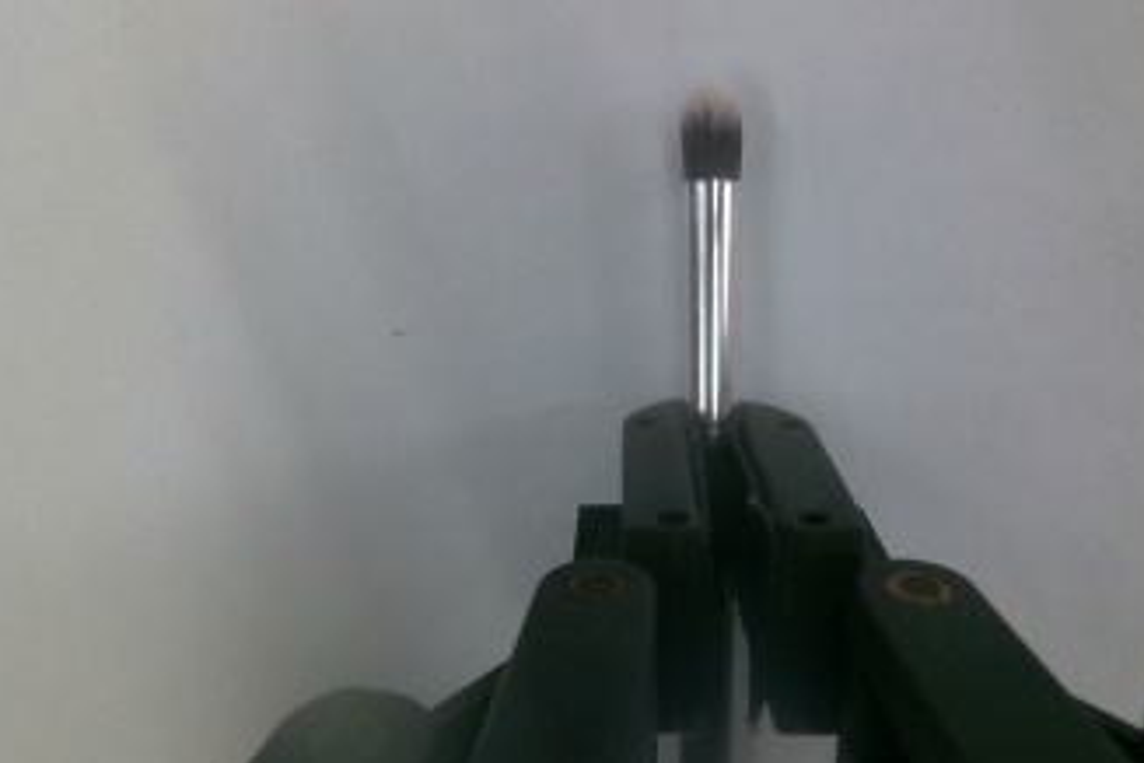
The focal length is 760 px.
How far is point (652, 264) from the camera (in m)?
0.107
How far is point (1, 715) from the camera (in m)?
0.123
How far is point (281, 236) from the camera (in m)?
0.110
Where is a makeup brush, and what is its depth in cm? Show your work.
Location: (711, 113)
Edges: (711, 85), (711, 428)
Size in the image = 428 - 85 = 343 px
Physical size ≈ 4.6 cm
Depth = focal length · physical size / size in the image = 760 · 4.6 / 343 = 10.2 cm
